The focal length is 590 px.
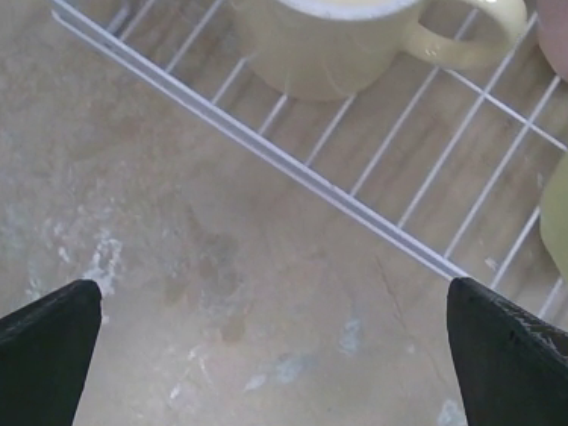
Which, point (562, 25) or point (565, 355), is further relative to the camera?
point (562, 25)

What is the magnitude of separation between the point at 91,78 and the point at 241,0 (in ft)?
0.459

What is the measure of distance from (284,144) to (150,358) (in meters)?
0.134

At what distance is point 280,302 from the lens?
1.042ft

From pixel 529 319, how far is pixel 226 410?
0.231m

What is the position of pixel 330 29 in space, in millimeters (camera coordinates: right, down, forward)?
(16, -61, 195)

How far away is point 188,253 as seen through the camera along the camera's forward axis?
1.041 ft

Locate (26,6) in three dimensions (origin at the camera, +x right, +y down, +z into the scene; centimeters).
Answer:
(-14.1, -11.3, 32.3)

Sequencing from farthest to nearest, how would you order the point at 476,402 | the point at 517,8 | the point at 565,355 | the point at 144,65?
the point at 144,65, the point at 517,8, the point at 476,402, the point at 565,355

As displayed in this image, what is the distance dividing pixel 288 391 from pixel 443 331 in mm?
89

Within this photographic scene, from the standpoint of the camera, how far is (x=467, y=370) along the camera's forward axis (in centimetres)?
13.2

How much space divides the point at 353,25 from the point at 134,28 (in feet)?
0.575

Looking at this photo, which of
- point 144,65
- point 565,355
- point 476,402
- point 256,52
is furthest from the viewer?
point 144,65

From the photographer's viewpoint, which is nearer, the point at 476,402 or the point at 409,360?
the point at 476,402

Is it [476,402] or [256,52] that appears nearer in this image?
[476,402]

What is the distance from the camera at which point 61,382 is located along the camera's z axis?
127mm

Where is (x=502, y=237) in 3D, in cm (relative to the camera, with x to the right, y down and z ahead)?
(12.1, 1.3, 32.3)

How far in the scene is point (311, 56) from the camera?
229 mm

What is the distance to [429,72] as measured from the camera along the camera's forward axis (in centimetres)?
32.6

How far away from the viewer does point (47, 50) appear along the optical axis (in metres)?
0.322

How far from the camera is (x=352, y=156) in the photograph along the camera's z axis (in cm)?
32.3

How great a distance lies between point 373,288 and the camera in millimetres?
319

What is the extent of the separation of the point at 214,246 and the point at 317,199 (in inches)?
2.40
